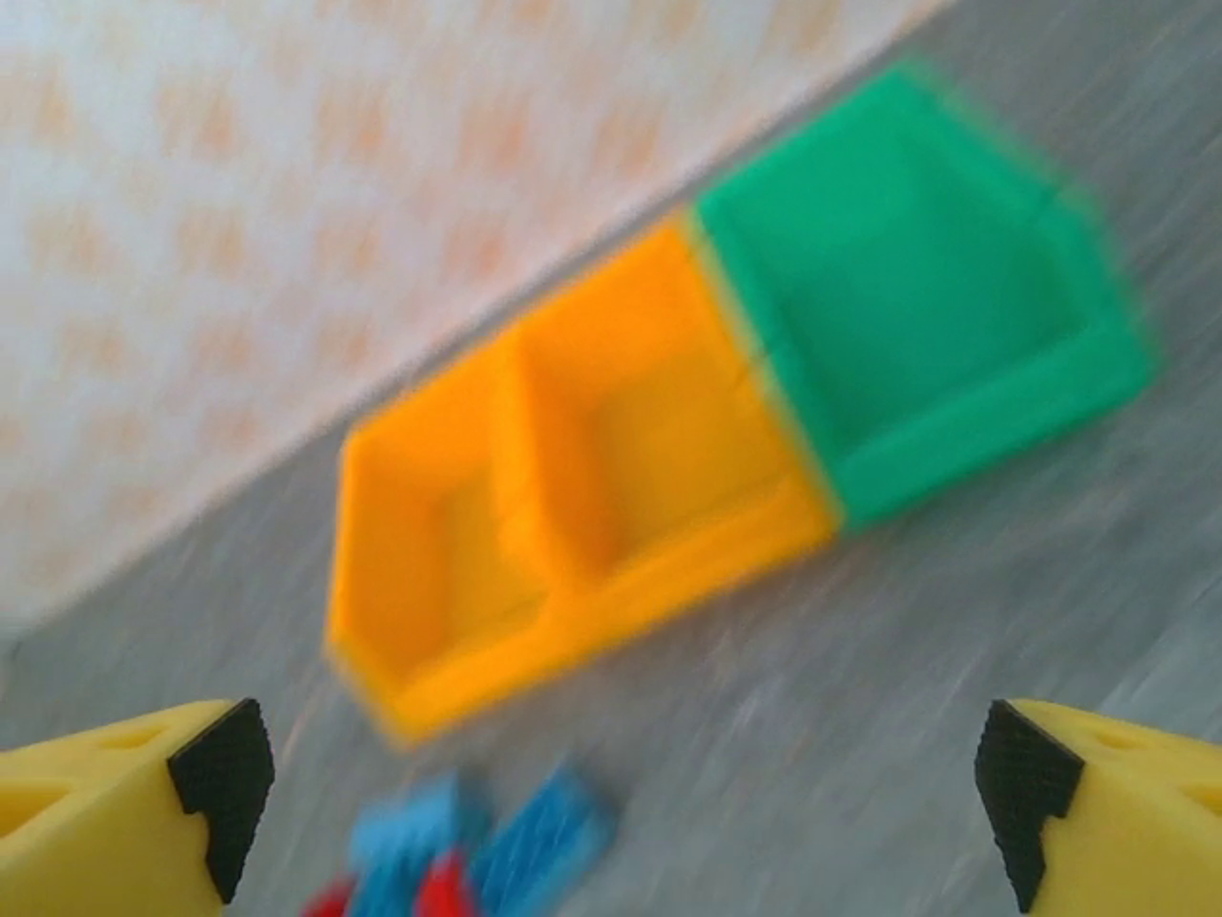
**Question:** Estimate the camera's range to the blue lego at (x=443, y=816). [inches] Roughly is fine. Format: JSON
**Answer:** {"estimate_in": 13}

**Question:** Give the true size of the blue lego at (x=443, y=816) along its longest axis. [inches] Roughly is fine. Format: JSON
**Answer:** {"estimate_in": 3}

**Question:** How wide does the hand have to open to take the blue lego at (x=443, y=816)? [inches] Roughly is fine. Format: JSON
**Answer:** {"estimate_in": 1}

